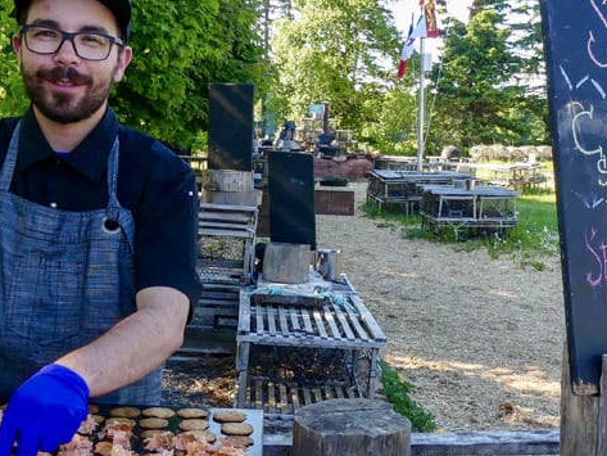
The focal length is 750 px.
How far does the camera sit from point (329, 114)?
33.8 meters

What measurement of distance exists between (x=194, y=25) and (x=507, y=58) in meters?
28.3

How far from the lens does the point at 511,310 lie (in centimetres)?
1015

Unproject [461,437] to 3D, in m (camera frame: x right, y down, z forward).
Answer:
(0.61, 0.81, 2.94)

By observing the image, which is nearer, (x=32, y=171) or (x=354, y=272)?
(x=32, y=171)

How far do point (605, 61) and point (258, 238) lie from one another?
10191 mm

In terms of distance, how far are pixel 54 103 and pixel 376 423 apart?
5.00 feet

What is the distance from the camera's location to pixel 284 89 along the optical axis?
1311 inches

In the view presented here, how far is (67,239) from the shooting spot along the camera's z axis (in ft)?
7.05

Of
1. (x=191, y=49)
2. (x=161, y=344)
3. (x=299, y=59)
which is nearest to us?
(x=161, y=344)

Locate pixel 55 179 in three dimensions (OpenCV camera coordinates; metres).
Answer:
(-0.73, -0.14, 2.18)

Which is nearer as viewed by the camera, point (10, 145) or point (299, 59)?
point (10, 145)

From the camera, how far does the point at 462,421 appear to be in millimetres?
6236

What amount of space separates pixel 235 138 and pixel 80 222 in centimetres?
720

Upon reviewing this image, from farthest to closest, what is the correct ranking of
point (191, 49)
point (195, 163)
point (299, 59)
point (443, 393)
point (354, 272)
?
point (299, 59), point (195, 163), point (354, 272), point (191, 49), point (443, 393)

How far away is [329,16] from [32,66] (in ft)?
103

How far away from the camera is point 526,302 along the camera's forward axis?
10.6 meters

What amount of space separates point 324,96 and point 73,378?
32.4 metres

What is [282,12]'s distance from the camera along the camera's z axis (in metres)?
60.9

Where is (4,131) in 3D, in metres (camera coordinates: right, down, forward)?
(-0.92, -0.29, 2.24)

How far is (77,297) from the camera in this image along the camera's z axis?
7.09ft

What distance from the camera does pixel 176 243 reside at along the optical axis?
6.88ft
